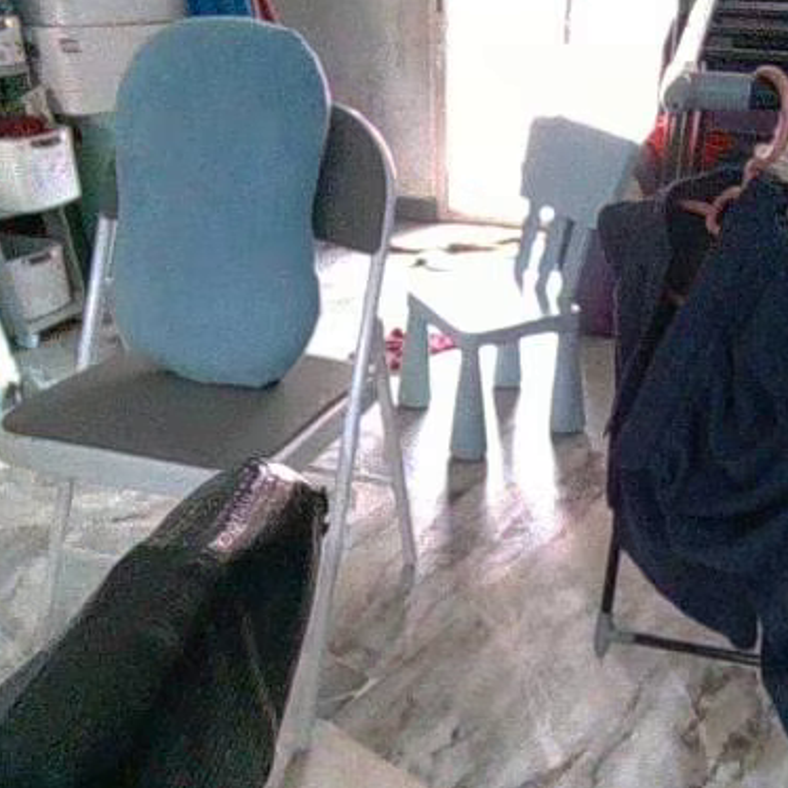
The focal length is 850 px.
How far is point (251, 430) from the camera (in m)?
0.950
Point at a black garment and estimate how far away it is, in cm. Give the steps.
Location: (770, 439)
Edges: (762, 182), (787, 729)
Size in pixels = √((787 - 762)² + (729 - 182)²) = 548 px
Actual size ≈ 39.5 cm
Distance = focal length × actual size / size in pixels = 850 × 39.5 / 548 = 61.3 cm
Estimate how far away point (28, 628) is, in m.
1.218
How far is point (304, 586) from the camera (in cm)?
9.3
